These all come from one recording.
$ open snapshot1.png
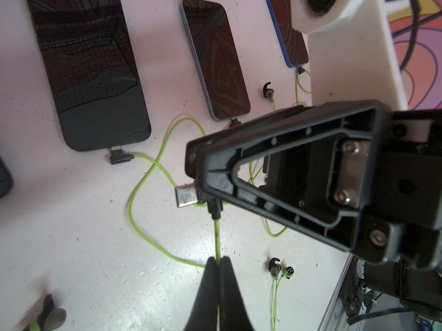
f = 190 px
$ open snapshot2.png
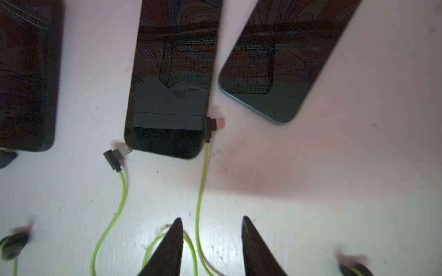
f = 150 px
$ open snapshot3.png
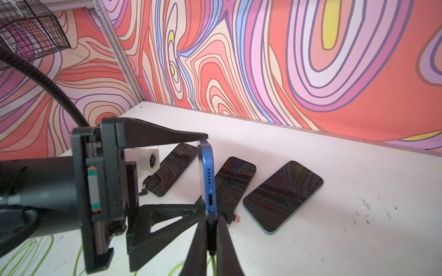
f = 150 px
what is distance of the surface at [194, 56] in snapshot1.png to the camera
That's 23.7 cm.

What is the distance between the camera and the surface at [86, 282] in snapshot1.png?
Estimated at 15.3 cm.

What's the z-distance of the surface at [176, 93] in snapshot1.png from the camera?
Around 21.9 cm.

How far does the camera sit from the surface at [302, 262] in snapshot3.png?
I'd say 22.0 cm.

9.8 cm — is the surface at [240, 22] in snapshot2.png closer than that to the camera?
no

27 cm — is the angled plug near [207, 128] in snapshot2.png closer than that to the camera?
yes

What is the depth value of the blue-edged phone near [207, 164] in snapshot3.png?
9.8 cm, roughly.

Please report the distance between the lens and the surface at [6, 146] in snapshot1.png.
Roughly 13.3 cm from the viewpoint.

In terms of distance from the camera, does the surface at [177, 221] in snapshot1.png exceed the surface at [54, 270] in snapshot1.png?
yes

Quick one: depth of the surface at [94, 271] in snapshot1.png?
15.7 cm or so.

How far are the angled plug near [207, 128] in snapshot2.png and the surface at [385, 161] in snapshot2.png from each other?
Around 14.7 cm.

